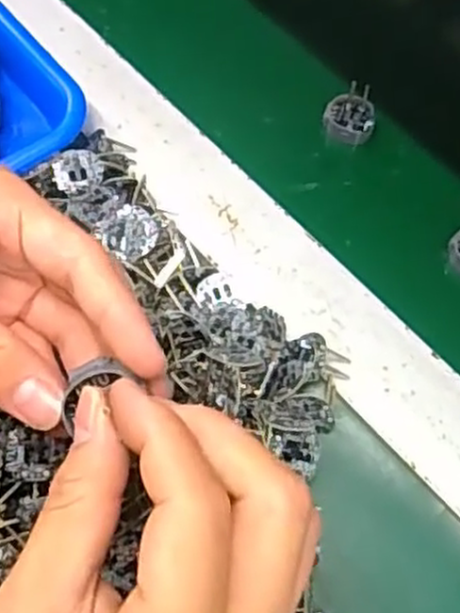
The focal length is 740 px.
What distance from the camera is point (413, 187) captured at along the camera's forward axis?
41.2 cm

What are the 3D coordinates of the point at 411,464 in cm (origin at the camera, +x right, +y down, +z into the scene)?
(8.3, 7.1, 34.6)

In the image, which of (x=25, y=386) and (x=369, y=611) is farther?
(x=369, y=611)

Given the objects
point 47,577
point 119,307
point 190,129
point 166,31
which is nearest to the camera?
point 47,577

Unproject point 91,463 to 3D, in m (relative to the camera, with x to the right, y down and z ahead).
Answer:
(-0.037, 0.041, 0.210)

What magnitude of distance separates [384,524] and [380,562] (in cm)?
1.5

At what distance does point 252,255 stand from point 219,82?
0.401 ft

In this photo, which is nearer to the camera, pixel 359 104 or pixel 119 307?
pixel 119 307

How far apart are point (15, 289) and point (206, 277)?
11.2cm

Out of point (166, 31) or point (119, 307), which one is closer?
point (119, 307)

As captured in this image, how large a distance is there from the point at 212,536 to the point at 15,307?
122 millimetres

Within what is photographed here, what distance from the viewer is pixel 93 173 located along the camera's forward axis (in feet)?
1.229

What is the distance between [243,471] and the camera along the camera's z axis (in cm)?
20.7

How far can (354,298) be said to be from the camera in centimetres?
37.3

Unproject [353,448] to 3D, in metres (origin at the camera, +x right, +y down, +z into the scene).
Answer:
(0.057, 0.064, 0.349)

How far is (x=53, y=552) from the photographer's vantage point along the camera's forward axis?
20.1 cm

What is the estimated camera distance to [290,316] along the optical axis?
373mm

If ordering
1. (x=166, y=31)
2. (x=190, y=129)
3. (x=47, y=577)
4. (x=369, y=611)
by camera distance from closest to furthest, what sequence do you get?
(x=47, y=577), (x=369, y=611), (x=190, y=129), (x=166, y=31)

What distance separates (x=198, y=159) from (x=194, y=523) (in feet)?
0.843

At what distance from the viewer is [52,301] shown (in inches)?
10.72

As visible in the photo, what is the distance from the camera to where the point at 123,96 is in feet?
1.382

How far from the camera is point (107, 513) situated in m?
0.206

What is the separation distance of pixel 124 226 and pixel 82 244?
0.380 ft
